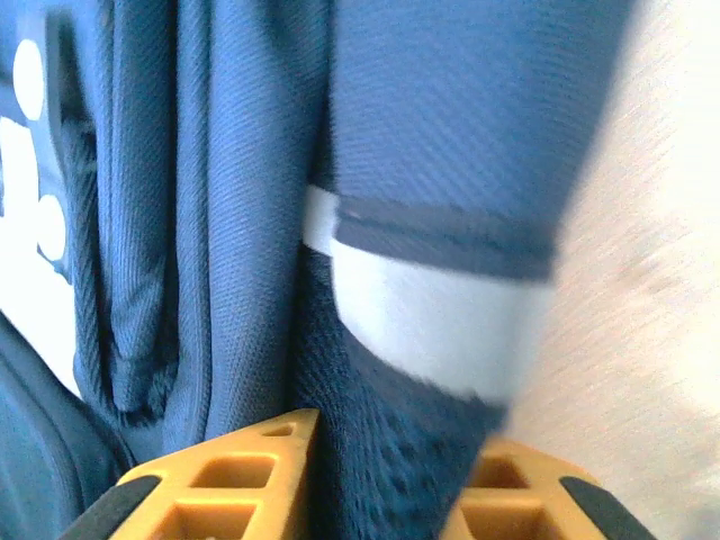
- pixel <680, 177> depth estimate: 8 centimeters
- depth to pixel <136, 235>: 9 centimeters
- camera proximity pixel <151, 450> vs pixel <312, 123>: pixel <312, 123>
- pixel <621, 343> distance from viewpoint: 9 centimeters
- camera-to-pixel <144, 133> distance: 9 centimeters
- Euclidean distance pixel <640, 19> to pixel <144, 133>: 10 centimeters
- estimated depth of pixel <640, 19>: 8 centimeters
